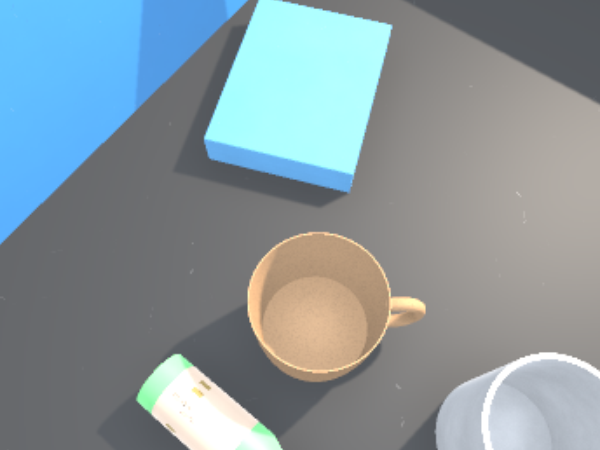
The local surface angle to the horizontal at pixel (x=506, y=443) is 0°.
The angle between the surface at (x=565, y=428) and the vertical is 0°.
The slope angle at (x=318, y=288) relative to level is 0°.
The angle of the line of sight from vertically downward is 24°.
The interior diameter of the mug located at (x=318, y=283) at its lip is 97 mm.
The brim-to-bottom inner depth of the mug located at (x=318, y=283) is 85 mm.
